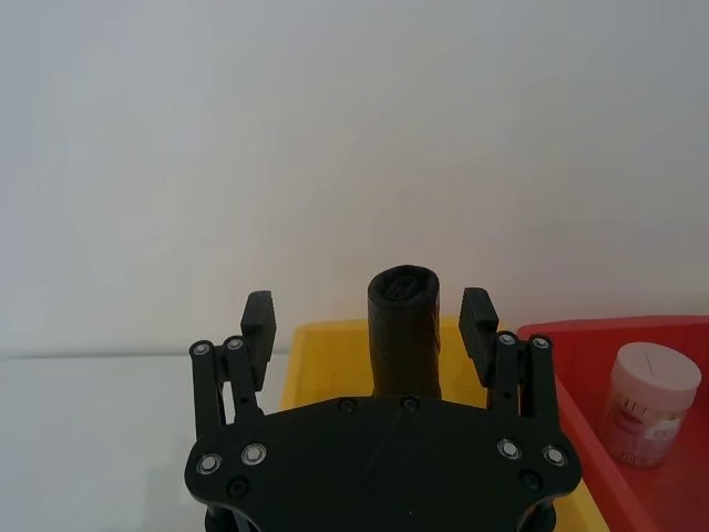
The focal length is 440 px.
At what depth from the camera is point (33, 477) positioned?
14.08 inches

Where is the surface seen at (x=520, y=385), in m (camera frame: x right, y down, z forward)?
(0.056, 0.039, 0.146)

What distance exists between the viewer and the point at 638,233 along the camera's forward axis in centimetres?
41.9

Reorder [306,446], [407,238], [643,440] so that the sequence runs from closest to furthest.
[306,446] < [643,440] < [407,238]

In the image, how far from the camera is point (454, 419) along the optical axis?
118mm

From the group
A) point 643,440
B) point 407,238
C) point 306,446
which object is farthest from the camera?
point 407,238

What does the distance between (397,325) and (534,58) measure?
0.262 metres

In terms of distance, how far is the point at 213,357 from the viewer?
151 millimetres

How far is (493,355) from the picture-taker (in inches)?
6.00

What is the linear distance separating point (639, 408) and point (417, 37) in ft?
1.094

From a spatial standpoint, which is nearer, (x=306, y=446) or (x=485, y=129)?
(x=306, y=446)

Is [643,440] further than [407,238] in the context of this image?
No

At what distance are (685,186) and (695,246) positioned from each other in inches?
2.64

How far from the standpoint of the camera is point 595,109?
0.369 metres

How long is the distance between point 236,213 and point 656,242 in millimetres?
413

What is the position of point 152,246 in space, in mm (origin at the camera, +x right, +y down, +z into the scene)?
(-208, -21, 450)

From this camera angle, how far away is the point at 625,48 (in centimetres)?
34.7

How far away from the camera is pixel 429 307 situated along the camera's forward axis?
0.251 meters

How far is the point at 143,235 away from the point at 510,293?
385 mm

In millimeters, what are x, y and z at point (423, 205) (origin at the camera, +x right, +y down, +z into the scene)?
(67, -59, 418)

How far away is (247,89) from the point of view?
0.377 meters

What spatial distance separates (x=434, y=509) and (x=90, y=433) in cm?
41.4
